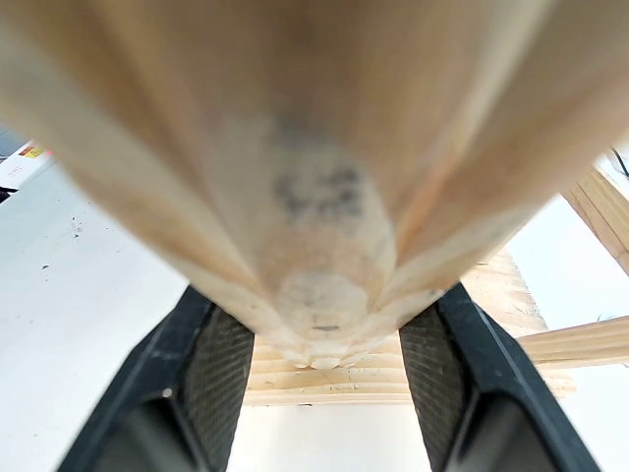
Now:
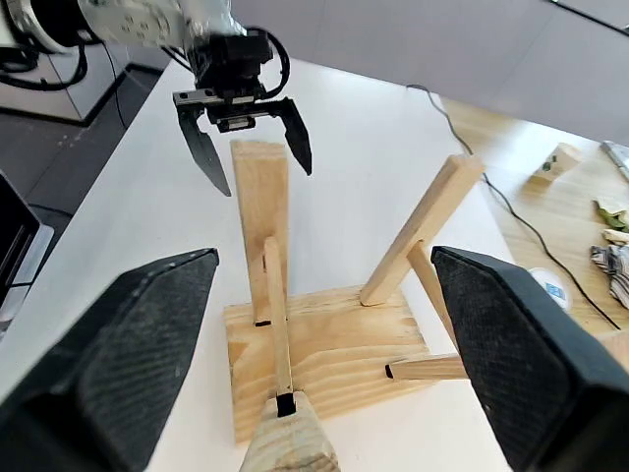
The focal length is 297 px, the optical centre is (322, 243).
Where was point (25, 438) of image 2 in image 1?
on the gripper
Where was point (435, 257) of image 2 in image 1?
on the gripper
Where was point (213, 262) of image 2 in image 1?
on the gripper
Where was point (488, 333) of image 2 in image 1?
on the gripper
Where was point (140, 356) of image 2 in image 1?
on the gripper
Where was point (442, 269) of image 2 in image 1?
on the gripper
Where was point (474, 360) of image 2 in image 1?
on the gripper
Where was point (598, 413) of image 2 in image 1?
on the gripper
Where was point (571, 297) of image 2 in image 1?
out of view
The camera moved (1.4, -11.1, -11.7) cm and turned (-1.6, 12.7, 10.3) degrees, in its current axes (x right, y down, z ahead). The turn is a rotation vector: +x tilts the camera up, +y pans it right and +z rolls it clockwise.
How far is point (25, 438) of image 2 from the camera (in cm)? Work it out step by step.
Same point in image 1: it moves with the camera, so can't triangulate
Depth ≈ 4.3 cm
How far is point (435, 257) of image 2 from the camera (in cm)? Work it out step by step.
Same point in image 1: it moves with the camera, so can't triangulate
Depth ≈ 10.4 cm
